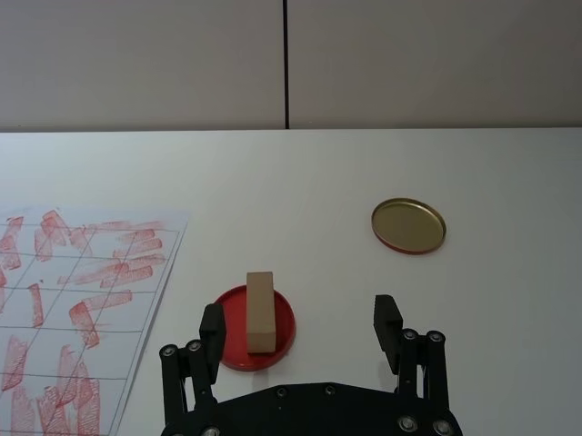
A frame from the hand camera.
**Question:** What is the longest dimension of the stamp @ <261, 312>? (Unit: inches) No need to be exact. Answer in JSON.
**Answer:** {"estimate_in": 2}

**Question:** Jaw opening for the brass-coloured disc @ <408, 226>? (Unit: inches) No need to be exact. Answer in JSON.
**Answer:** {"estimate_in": 3}

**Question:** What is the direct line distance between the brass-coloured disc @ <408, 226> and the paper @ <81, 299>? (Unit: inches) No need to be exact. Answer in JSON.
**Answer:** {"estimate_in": 11}

